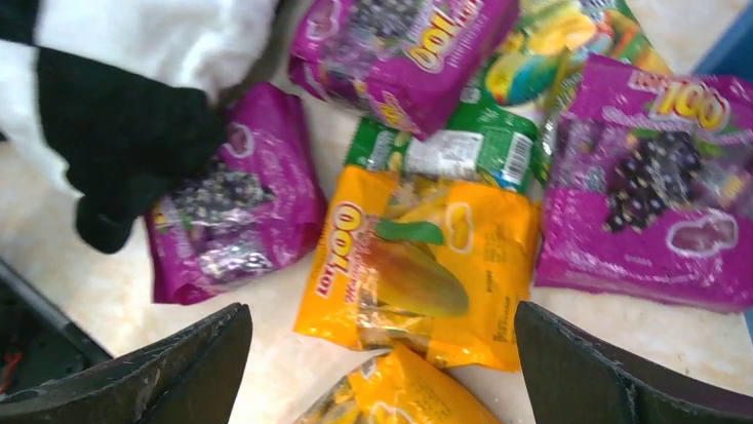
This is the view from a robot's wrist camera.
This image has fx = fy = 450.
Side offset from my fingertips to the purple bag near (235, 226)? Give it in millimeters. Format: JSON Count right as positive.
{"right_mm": -120}
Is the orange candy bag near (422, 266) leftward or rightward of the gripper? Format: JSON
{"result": "right"}
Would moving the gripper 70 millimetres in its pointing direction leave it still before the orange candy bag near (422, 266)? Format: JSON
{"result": true}
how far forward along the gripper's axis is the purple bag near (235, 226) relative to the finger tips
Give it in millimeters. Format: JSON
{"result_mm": 158}
